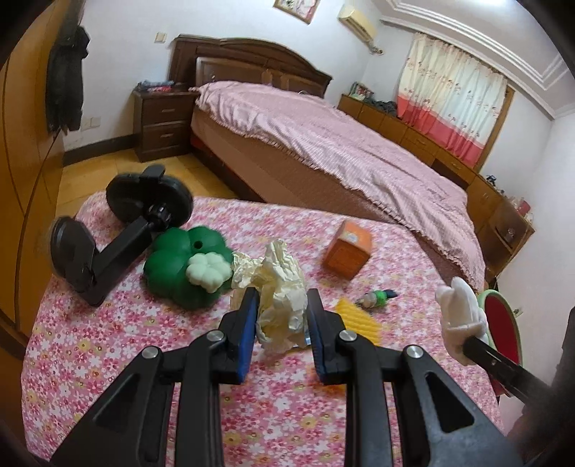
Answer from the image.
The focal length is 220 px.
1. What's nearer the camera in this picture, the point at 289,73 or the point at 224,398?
The point at 224,398
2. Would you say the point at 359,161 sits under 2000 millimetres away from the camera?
Yep
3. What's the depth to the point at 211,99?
Approximately 1220 millimetres
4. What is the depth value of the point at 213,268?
Approximately 174 millimetres
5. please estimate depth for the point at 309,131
Approximately 1074 millimetres
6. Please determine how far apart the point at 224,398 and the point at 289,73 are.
Approximately 2656 millimetres
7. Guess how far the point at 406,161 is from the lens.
Approximately 1414 millimetres
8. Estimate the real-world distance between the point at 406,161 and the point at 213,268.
Approximately 1687 millimetres
